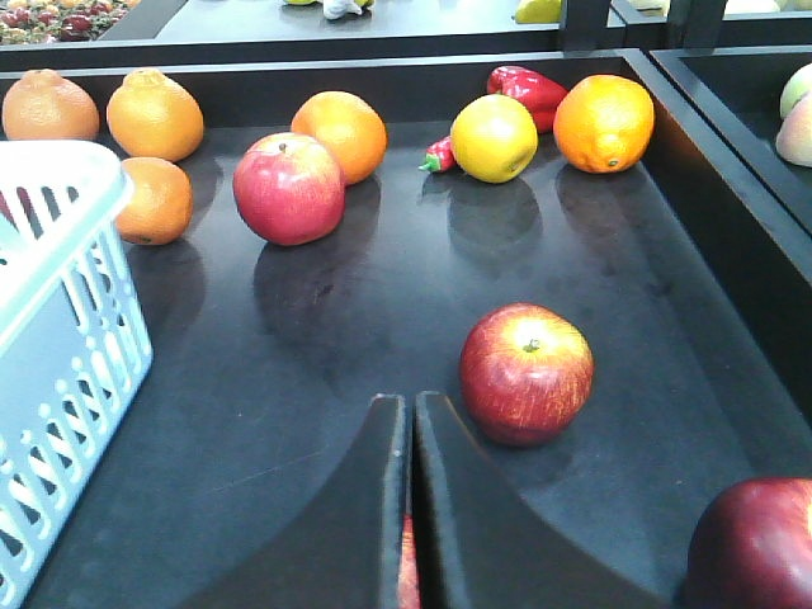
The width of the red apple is 7.4 cm.
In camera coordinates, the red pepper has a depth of 69.6 cm.
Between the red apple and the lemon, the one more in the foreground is the red apple.
